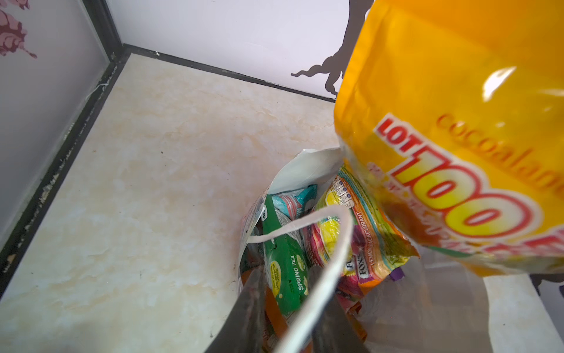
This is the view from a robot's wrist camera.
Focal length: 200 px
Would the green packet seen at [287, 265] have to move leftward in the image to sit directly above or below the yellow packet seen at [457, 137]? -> no
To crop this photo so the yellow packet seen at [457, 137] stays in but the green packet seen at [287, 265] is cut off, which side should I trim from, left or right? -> left
